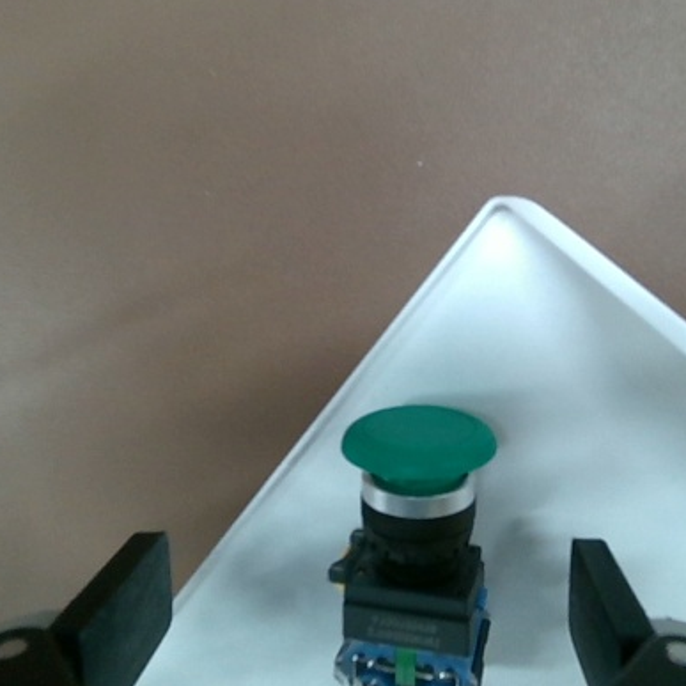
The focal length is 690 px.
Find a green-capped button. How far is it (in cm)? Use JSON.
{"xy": [419, 449], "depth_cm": 17.4}
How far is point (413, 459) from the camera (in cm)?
16.9
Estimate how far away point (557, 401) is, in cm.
19.5
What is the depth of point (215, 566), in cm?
22.8
